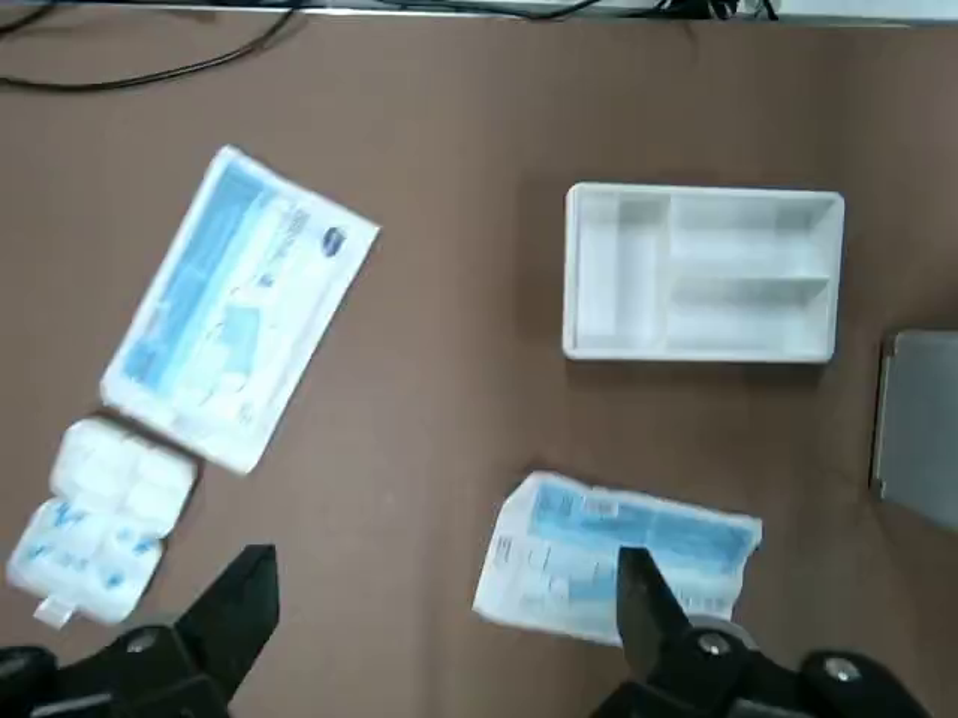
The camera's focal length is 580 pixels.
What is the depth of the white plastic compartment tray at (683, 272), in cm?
49.7
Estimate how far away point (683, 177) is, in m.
0.512
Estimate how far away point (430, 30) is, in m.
0.493
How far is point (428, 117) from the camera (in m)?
0.499
